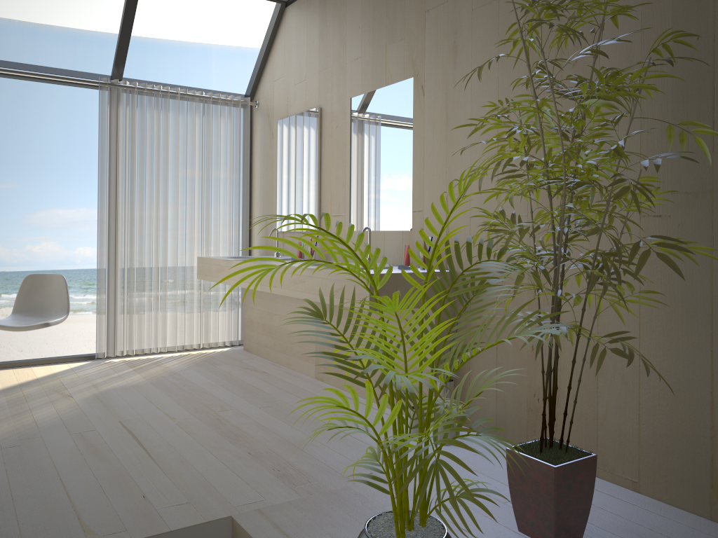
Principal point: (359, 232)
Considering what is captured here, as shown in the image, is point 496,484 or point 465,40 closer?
point 496,484

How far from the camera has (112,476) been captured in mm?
2425

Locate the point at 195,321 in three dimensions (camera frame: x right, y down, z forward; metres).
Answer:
(-1.31, 0.73, 4.99)

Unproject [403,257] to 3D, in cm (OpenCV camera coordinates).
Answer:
(24, 14, 340)

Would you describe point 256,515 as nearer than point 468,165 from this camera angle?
Yes

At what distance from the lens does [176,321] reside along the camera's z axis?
4.86m

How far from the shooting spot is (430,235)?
132 inches

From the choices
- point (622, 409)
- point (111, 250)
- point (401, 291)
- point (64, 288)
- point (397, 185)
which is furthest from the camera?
point (111, 250)

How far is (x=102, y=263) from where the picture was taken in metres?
4.58

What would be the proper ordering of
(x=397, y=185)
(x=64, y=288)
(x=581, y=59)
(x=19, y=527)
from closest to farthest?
(x=19, y=527) < (x=581, y=59) < (x=397, y=185) < (x=64, y=288)

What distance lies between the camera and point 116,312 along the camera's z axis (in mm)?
4681

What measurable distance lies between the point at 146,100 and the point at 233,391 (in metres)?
2.36

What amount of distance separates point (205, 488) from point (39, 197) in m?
13.1

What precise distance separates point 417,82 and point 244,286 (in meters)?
1.74

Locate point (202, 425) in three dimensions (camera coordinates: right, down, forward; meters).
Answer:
(-0.78, 0.96, 3.08)

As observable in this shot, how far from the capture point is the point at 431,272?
1.59 meters

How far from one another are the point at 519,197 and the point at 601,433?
3.44 feet

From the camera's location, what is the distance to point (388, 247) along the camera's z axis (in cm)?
366

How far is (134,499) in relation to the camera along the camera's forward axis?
2.22 m

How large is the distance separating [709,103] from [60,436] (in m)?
3.04

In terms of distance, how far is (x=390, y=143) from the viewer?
3.66 m

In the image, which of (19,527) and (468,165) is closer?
(19,527)

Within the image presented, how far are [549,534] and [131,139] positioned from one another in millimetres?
4008
